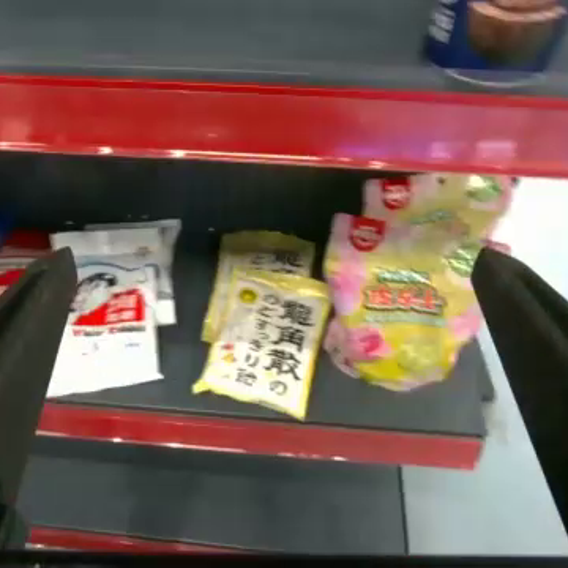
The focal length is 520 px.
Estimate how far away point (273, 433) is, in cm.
60.1
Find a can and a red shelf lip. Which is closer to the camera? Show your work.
Can: at (494, 38), depth ≈ 24.3 cm
Red shelf lip: at (371, 128), depth ≈ 27.0 cm
Depths: 24.3 < 27.0
Answer: can
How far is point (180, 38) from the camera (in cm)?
29.8
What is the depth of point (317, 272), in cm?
72.0
